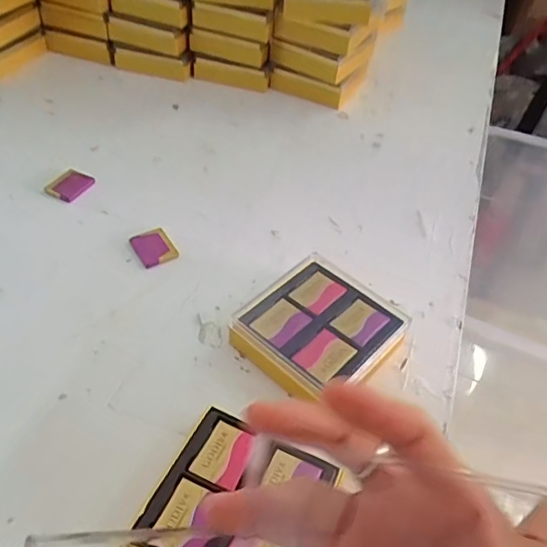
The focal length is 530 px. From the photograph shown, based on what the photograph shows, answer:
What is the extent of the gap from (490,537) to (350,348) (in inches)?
7.73

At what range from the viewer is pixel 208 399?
38.1 cm

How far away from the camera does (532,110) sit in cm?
112.4

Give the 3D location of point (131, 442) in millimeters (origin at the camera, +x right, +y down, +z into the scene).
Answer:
(-96, 114, 360)

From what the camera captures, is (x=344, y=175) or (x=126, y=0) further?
(x=126, y=0)

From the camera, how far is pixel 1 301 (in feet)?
1.428

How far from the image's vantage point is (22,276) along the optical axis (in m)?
0.453

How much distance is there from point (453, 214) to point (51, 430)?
42.1cm

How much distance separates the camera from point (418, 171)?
0.594 metres

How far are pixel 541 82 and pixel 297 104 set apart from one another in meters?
0.719

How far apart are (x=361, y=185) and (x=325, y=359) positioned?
0.834 ft

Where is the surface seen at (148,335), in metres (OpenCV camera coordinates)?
(-0.099, 0.049, 0.419)

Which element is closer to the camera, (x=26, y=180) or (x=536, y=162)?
(x=26, y=180)

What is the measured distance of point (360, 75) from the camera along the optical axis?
0.685 m

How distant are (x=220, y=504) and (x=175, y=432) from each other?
74mm

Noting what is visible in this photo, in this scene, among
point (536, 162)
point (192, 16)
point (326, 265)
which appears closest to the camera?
point (326, 265)

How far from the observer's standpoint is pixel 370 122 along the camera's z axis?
653mm

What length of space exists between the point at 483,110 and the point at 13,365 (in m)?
0.633

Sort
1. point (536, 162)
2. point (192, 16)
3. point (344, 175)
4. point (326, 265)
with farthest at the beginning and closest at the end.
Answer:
point (536, 162) → point (192, 16) → point (344, 175) → point (326, 265)

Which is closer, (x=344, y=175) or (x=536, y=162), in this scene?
(x=344, y=175)

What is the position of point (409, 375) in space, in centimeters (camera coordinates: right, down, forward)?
(10.5, 7.9, 41.2)

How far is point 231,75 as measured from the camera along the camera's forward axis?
70.6 centimetres

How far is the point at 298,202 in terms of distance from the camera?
21.27 inches
